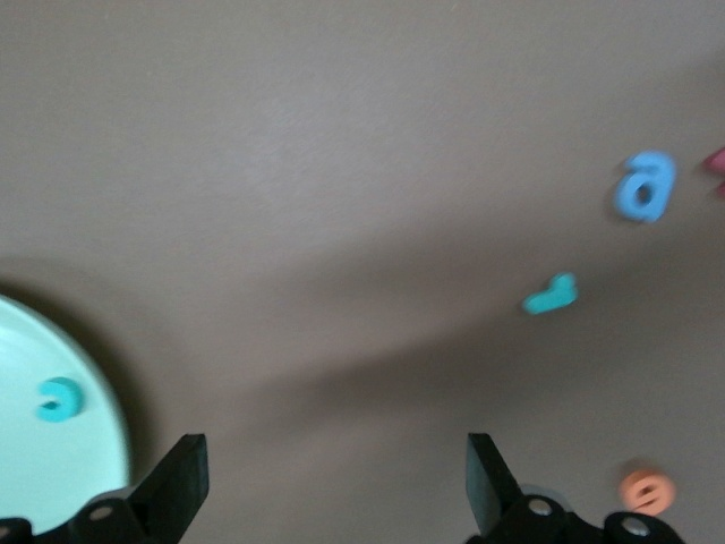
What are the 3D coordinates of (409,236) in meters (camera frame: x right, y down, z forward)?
(0.024, -0.022, 0.239)

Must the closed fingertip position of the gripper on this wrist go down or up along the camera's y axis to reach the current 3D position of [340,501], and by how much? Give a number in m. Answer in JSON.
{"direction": "down", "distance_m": 0.075}

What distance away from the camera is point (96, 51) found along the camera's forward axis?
0.225 metres

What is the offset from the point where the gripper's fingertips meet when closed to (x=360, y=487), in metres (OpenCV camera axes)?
(0.007, 0.065, 0.100)

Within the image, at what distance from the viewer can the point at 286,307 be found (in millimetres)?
246

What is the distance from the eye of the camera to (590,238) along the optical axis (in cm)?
23.8

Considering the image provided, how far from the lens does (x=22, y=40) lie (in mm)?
224

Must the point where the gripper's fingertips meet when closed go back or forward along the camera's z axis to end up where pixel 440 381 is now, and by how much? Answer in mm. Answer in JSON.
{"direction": "forward", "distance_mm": 89}

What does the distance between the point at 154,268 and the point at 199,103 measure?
0.303 ft

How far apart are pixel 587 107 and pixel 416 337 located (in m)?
0.151

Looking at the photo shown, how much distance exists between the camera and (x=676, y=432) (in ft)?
0.841

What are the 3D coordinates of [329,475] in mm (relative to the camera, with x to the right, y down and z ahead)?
(-22, 120, 264)

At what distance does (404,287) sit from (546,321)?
0.270 feet

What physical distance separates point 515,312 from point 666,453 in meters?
0.128

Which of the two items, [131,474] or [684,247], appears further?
[131,474]

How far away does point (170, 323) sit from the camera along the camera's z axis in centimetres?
24.8

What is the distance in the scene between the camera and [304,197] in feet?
0.774

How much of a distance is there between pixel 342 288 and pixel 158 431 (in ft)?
0.461

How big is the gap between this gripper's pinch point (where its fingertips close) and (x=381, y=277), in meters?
0.102

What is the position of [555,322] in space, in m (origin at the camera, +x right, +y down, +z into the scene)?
(0.107, 0.026, 0.246)

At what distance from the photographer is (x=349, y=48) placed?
0.732 feet

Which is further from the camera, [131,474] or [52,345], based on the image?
[131,474]

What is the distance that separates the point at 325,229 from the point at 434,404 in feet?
0.388

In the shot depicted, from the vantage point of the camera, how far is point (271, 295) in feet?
0.805

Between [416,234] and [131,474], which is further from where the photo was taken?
[131,474]
